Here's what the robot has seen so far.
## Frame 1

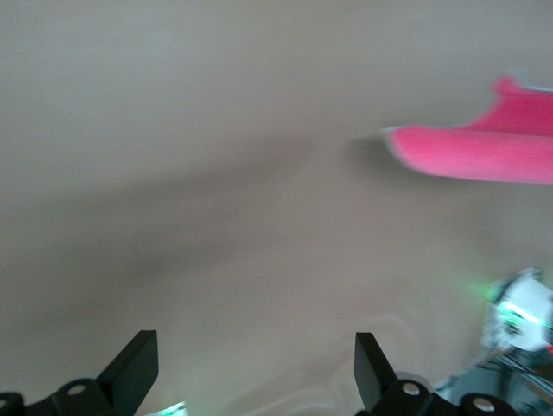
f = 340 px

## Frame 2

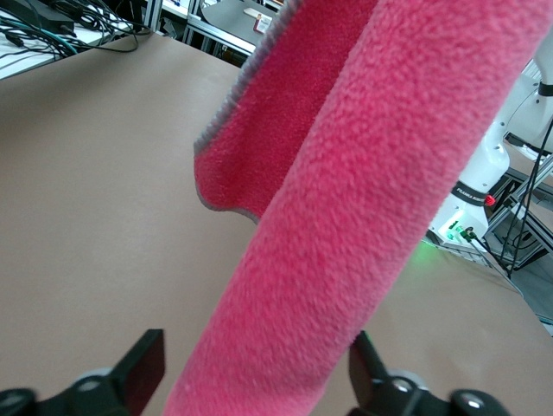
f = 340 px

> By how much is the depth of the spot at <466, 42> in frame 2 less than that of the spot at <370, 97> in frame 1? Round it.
0.50 meters
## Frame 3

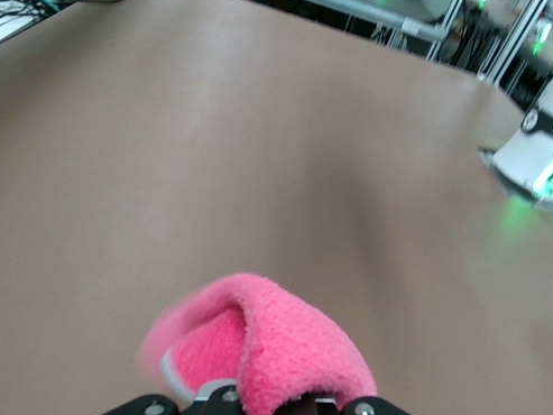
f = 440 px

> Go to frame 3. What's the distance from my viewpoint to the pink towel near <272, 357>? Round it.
0.13 meters
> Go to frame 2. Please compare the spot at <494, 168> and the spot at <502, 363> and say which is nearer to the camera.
the spot at <502, 363>
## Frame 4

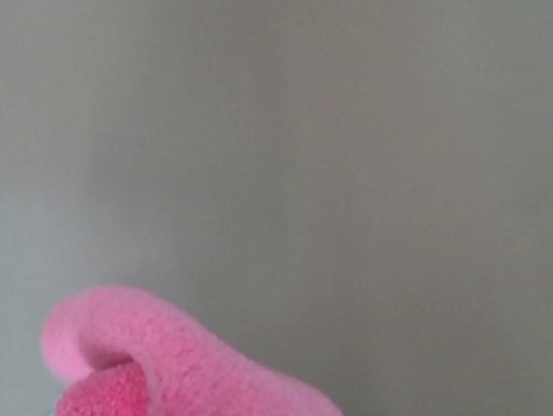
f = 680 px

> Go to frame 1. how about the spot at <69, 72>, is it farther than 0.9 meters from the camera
nope
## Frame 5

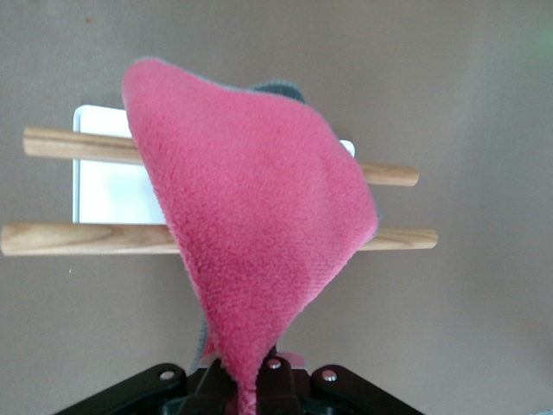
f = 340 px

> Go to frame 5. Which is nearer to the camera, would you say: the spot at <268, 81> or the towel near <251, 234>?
the towel near <251, 234>
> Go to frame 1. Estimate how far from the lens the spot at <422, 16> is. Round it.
0.59 meters
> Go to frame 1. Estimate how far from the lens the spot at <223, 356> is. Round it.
0.63 meters
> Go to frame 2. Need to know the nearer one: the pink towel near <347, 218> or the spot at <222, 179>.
the pink towel near <347, 218>
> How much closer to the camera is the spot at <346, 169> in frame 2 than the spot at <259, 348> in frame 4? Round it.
0.27 meters
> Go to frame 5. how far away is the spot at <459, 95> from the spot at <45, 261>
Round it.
0.43 meters
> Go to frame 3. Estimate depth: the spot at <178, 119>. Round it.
0.70 meters
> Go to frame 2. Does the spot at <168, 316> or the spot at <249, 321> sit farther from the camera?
the spot at <168, 316>
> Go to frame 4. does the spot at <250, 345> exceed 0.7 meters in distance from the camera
nope
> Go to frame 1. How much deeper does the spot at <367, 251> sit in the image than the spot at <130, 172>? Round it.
0.22 meters
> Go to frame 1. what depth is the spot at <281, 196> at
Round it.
0.59 meters
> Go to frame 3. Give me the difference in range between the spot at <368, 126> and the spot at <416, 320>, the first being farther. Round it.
0.38 meters
